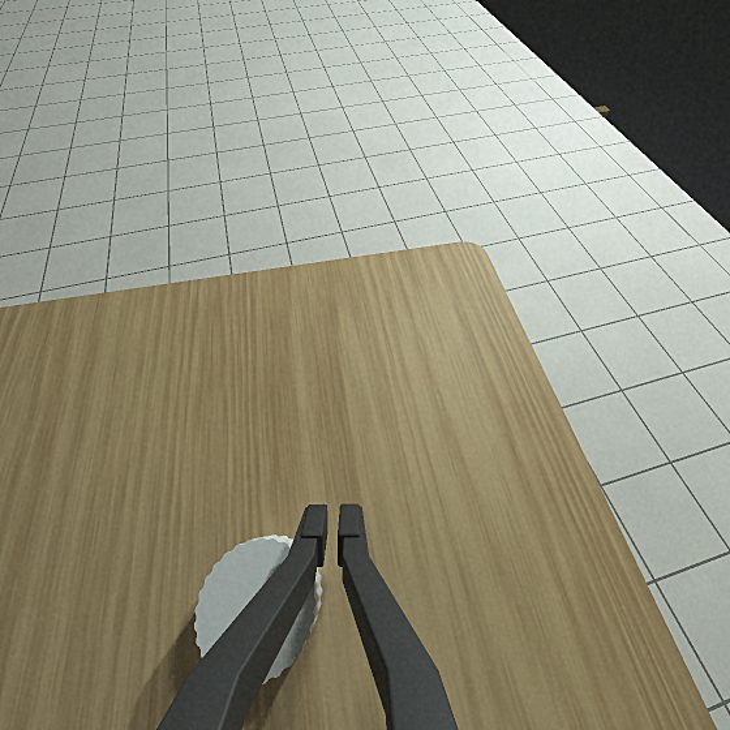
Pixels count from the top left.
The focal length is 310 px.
**Compute the depth of the cap located at (241, 585) in camera coordinates.
[A] 263 mm [B] 67 mm [C] 132 mm [D] 34 mm**
C

**Tell me the distance from the viewpoint to the spot at (497, 334).
[A] 362 mm [B] 73 mm [C] 124 mm [D] 212 mm**
D

**Quick one: depth of the spot at (261, 89)?
[A] 2781 mm [B] 352 mm [C] 700 mm [D] 1396 mm**
B

**In this picture, how far from the camera is the spot at (475, 287)?
[A] 229 mm [B] 425 mm**
A

**What's the distance to the spot at (559, 433) from the camera position?
[A] 183 mm [B] 322 mm**
A

